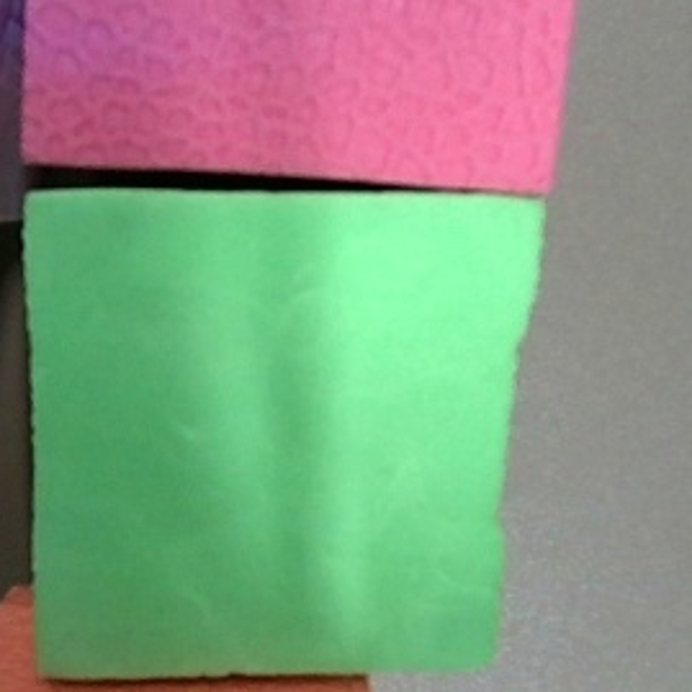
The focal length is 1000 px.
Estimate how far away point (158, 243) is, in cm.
11.2
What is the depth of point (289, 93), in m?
0.11
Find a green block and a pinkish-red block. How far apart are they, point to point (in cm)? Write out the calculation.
Green block: at (273, 374), depth: about 11.6 cm
Pinkish-red block: at (307, 14), depth: about 10.6 cm
Gap in the image plane: about 3.8 cm
Depth gap = 11.6 - 10.6 = 1.0 cm
Distance = sqrt(gap in the image plane^2 + depth gap^2) = sqrt(3.8^2 + 1.0^2) = 3.9 cm
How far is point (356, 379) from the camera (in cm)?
11.7
